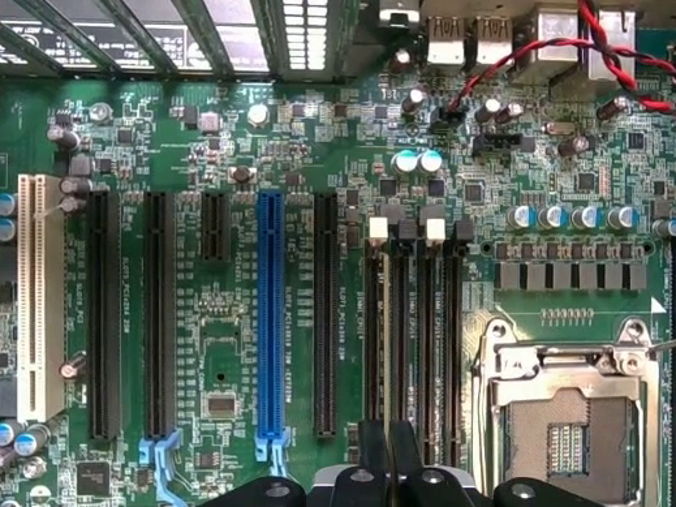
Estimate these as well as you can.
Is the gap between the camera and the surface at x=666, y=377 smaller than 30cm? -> Yes
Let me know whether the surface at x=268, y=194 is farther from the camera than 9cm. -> Yes
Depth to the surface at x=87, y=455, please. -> Roughly 19.4cm
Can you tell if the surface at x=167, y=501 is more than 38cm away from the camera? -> No
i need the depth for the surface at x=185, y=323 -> Roughly 19.6cm
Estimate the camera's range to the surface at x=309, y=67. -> Roughly 18.1cm
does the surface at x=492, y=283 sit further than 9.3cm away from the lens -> Yes
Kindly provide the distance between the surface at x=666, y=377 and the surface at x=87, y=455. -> Roughly 22.9cm
